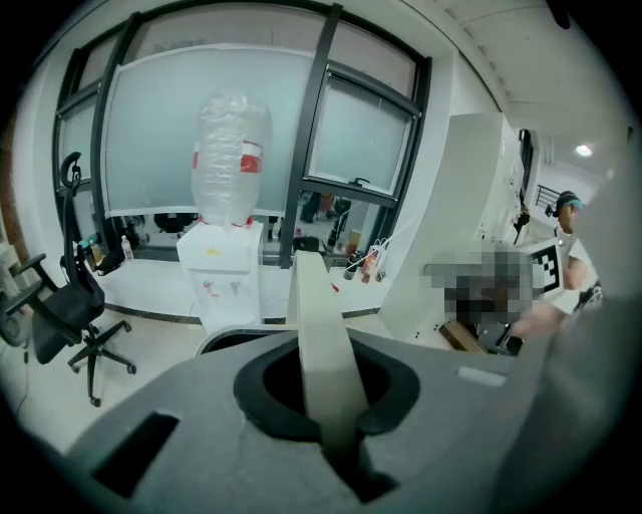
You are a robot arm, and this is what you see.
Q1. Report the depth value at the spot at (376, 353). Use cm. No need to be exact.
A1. 7 cm

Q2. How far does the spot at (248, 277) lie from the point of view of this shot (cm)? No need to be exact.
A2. 55 cm

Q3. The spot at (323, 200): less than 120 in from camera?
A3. yes

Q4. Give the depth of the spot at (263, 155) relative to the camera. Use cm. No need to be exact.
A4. 49 cm

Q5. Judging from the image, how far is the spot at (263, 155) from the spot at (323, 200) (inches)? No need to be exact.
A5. 32 in

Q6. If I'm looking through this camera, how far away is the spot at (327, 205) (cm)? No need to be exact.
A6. 130 cm

